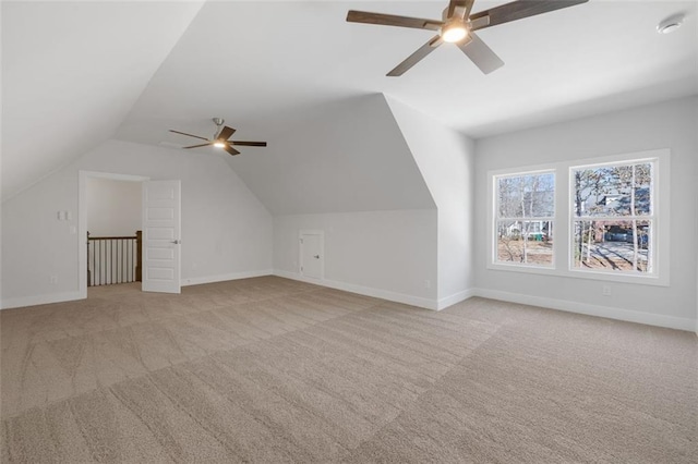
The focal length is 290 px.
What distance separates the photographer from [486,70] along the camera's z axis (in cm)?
227

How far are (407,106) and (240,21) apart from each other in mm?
2257

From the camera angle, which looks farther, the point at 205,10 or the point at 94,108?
the point at 94,108

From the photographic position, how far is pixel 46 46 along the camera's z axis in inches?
57.7

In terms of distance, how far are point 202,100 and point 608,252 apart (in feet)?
19.3

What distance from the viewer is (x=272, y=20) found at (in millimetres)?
2096

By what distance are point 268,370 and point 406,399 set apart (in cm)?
121

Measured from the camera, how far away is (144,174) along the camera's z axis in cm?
570

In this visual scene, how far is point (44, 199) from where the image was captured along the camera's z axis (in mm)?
4680

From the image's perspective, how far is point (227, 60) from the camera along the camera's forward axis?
2.62 meters

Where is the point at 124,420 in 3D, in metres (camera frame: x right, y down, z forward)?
(-1.47, 1.24, 1.88)

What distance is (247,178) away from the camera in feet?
22.1

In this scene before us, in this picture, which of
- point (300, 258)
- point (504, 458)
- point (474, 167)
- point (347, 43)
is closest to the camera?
point (504, 458)

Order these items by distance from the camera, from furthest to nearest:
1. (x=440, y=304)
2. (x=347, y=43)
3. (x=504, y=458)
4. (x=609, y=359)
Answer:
(x=440, y=304)
(x=609, y=359)
(x=347, y=43)
(x=504, y=458)

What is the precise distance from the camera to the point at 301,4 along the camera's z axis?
195 centimetres

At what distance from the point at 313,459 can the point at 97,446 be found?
1.27m

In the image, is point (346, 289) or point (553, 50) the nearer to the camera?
point (553, 50)

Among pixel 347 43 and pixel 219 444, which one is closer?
pixel 219 444

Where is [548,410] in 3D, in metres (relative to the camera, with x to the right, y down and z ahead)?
(1.42, 1.27, 2.04)

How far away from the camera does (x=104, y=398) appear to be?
213 cm

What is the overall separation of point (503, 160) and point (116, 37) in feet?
17.1

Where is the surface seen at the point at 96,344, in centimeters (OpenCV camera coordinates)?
(-270, 121, 306)

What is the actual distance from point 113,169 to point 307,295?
4.31 meters
